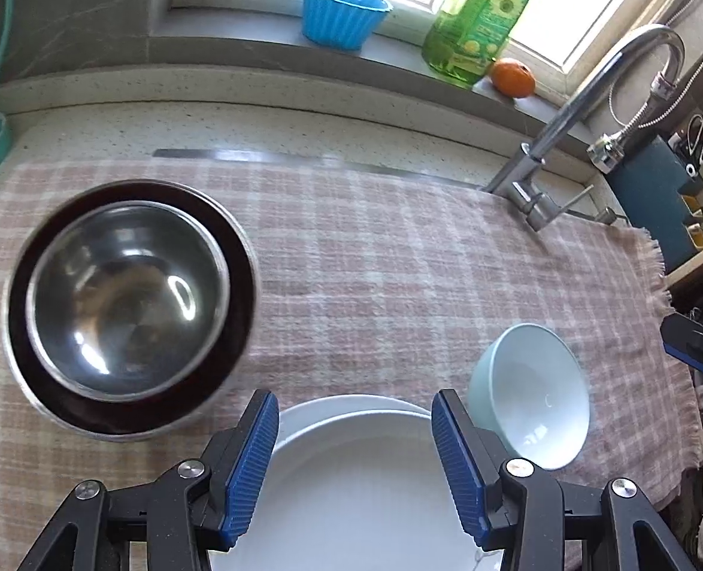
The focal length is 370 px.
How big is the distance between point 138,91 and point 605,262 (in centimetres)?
67.3

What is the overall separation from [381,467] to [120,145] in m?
0.390

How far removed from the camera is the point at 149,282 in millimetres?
189

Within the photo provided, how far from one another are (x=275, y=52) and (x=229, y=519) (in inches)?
17.55

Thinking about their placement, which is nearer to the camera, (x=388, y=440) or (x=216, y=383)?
(x=216, y=383)

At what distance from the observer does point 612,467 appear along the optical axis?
286mm

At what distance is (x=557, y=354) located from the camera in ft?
0.844

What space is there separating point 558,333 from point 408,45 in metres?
0.449

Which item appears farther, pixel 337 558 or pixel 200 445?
pixel 200 445

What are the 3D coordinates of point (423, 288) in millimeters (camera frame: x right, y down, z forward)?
(60, 2, 304)

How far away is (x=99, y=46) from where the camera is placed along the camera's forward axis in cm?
28.2

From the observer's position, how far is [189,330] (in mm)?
183

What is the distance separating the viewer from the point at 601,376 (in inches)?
13.39

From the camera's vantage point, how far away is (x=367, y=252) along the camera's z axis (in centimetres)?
30.4

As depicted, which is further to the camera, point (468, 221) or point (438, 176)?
point (438, 176)

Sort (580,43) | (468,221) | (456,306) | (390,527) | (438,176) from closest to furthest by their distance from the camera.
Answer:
(390,527)
(456,306)
(468,221)
(438,176)
(580,43)

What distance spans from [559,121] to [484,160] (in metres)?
0.194

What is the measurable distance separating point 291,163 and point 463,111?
0.276 metres

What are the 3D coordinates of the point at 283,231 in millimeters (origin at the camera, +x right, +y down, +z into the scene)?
(-54, -43, 289)

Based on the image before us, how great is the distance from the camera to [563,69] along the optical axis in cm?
57.8

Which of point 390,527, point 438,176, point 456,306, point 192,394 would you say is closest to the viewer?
point 192,394

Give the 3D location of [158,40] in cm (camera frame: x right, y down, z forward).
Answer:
(-21.9, -28.2, 30.7)

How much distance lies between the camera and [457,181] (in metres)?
0.457
